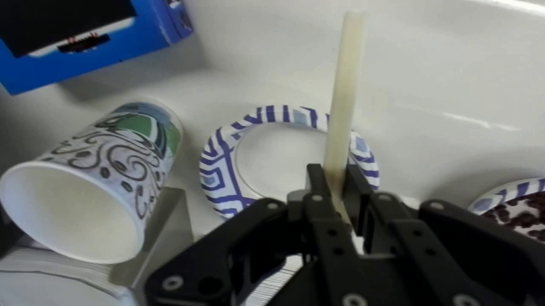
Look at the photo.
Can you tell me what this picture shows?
A black robotic gripper holds a pale, stick-like object above a white surface with a patterned paper plate, a paper cup on its side, a blue box and a dish of small dark brown pieces.
Distance between the point at (344,85) and the surface at (137,128) please
Tell me briefly.
I'd say 153mm.
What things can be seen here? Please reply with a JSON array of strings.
["black gripper", "pale stick-like object", "patterned paper plate", "patterned paper cup", "blue box", "patterned dish with dark brown pieces"]
The surface at (120,105) and the surface at (59,240): which one is nearer to the camera? Tell me briefly.
The surface at (59,240), by the look of it.
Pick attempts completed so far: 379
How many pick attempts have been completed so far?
379 pick attempts
Who's farther from the camera here, the point at (344,85) or the surface at (119,207)? Tell me briefly.
That's the surface at (119,207).
